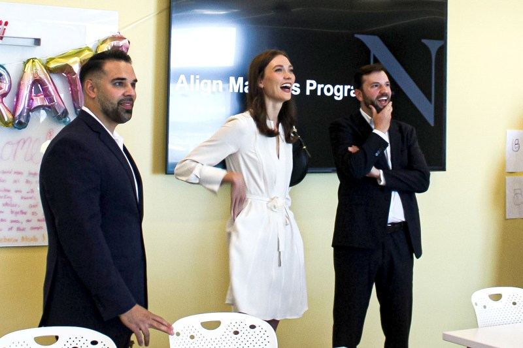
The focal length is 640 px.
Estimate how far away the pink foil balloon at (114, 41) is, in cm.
349.2
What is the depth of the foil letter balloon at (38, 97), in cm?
335.5
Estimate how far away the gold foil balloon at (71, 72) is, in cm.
341.8
